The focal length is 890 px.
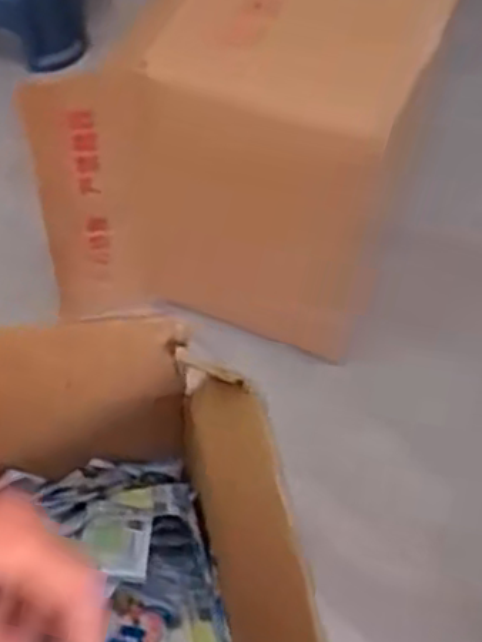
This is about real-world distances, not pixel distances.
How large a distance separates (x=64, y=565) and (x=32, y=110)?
65.5cm

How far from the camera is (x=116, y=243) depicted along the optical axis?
1050 millimetres

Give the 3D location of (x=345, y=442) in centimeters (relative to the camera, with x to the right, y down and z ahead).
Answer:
(12.2, 14.6, 107.6)

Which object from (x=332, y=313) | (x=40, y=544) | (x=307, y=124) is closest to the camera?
(x=40, y=544)

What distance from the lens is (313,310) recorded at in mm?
1042

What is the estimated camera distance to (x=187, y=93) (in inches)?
34.00

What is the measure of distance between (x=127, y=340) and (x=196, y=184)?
11.33 inches

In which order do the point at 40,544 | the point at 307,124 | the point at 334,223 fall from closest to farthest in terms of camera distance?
the point at 40,544
the point at 307,124
the point at 334,223

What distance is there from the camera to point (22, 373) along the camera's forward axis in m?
0.718

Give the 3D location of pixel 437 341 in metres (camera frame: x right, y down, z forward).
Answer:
(0.247, 0.028, 1.180)

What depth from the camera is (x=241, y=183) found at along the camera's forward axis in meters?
0.924

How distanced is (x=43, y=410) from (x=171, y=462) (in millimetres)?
195

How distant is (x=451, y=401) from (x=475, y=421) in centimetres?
3.7

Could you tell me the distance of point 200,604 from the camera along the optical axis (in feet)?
2.873

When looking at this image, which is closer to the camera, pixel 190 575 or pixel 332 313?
pixel 190 575

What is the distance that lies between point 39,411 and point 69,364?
0.054 m

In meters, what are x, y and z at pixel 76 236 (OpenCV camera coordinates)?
(-0.199, -0.102, 1.057)

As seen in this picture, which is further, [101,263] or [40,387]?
[101,263]

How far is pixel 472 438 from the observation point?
1089mm

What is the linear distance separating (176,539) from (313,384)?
30.2 centimetres

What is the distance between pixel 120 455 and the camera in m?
0.864

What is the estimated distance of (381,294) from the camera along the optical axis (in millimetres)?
1201
